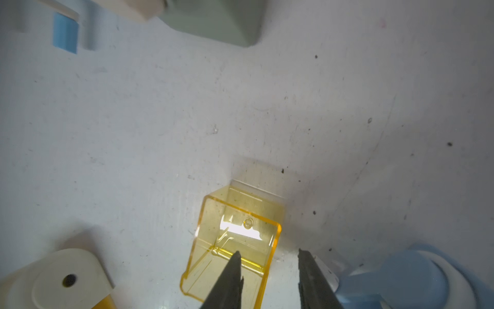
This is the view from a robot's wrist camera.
In a straight line, how far is the yellow pencil sharpener from the fingertips?
(A) 1.3 inches (B) 0.3 inches (C) 0.6 inches
Answer: A
